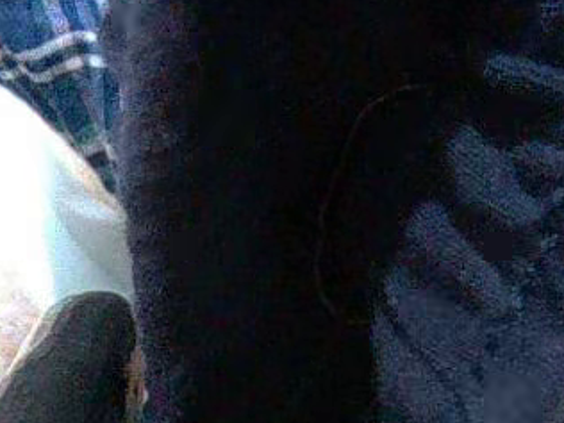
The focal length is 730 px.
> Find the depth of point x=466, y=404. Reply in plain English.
The distance from the camera to point x=466, y=404 is 2.5 in.
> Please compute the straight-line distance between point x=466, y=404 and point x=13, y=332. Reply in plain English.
The distance separating point x=466, y=404 and point x=13, y=332 is roughly 25.2 in.
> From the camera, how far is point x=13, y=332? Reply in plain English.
The estimated depth of point x=13, y=332 from the camera is 25.2 in.
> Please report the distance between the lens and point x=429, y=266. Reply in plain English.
In this image, the depth of point x=429, y=266 is roughly 2.7 in.
